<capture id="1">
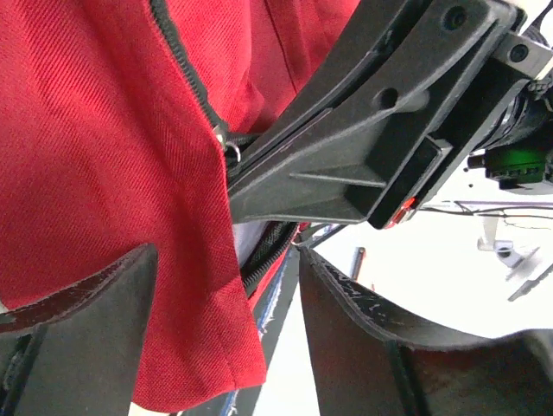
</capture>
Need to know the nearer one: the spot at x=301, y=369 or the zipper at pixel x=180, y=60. The zipper at pixel x=180, y=60.
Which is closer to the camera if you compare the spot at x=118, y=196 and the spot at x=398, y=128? The spot at x=118, y=196.
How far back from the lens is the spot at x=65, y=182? 0.121 meters.
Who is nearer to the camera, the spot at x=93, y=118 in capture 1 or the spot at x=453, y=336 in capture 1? The spot at x=453, y=336 in capture 1.
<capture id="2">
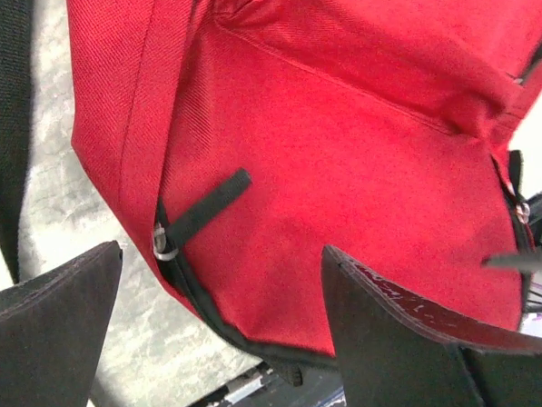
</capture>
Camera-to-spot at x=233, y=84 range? 0.203 meters.
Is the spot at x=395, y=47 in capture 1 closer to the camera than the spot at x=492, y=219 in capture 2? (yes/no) Yes.
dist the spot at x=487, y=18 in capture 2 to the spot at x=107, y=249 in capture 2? 0.240 meters.
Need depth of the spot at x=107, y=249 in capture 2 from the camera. 0.127 meters.
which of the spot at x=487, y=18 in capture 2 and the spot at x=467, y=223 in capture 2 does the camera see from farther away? The spot at x=467, y=223 in capture 2.
